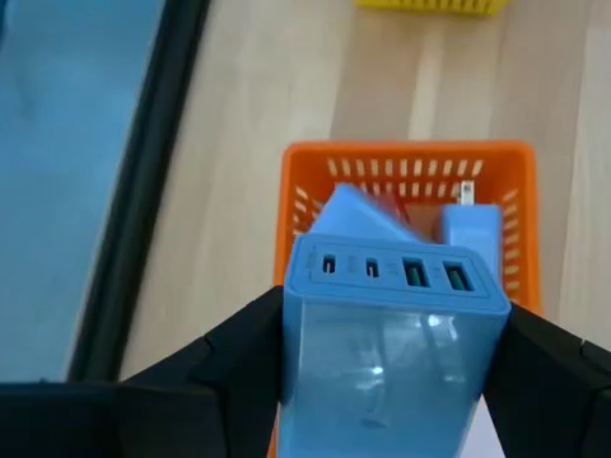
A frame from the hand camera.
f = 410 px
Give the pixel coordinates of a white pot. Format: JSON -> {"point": null}
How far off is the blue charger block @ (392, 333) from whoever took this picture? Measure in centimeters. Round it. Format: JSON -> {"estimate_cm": 8}
